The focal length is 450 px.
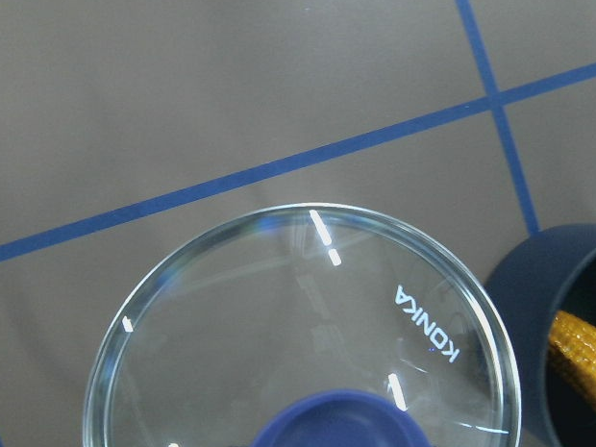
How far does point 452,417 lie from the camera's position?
20.7 cm

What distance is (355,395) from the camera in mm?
130

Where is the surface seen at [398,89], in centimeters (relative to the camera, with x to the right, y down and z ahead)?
(7.1, -9.5, 31.8)

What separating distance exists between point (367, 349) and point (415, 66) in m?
0.21

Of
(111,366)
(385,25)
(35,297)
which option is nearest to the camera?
(111,366)

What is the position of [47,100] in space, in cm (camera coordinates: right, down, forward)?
(-16.3, -8.0, 29.2)

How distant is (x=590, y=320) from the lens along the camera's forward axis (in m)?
0.34

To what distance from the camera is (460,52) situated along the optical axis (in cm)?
32.2

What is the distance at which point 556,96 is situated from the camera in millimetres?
332

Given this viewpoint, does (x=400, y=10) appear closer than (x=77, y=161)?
No

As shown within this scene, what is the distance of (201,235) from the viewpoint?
0.20 m

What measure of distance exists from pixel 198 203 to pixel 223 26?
12.1 centimetres

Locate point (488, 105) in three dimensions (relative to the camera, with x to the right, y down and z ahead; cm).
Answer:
(13.9, -8.6, 32.6)

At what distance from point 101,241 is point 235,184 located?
9.7cm

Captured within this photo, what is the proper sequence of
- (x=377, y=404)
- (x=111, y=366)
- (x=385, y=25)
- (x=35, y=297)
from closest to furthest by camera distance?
(x=377, y=404) → (x=111, y=366) → (x=35, y=297) → (x=385, y=25)

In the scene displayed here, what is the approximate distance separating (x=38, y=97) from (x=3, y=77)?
2.5cm

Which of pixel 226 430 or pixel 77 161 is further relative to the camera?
pixel 77 161

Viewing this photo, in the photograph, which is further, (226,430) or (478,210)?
(478,210)

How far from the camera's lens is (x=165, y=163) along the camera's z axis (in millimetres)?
301

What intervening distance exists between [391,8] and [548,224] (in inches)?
7.72

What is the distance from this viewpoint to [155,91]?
0.30m

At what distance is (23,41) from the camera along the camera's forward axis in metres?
0.29

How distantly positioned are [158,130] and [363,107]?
0.467 feet
